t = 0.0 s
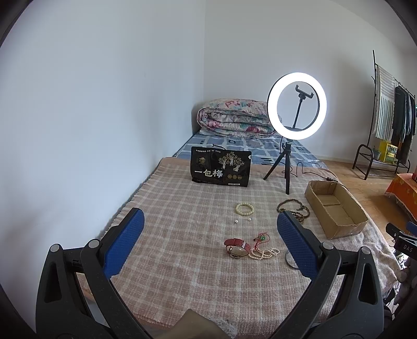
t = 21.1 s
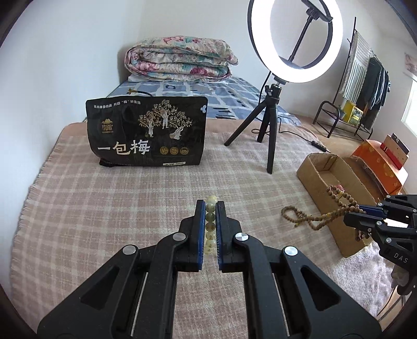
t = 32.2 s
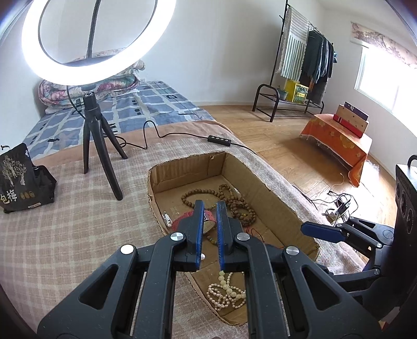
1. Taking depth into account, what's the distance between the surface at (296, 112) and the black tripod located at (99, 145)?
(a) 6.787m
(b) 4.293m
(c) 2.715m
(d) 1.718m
(c)
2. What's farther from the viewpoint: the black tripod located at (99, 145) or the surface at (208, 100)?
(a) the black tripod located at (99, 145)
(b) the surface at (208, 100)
(b)
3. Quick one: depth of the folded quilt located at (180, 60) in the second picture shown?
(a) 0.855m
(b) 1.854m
(a)
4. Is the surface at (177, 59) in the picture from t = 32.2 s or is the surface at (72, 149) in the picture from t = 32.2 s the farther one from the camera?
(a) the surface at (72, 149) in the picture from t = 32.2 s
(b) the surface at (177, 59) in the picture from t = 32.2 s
(b)
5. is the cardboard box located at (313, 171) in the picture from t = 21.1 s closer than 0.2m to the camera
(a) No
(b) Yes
(a)
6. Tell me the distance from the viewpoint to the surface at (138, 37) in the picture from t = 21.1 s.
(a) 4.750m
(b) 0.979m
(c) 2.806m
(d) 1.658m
(b)
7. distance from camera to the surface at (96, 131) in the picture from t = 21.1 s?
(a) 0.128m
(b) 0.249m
(b)
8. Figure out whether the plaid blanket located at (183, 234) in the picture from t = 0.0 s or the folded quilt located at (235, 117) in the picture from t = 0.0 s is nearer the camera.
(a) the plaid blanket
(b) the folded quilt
(a)
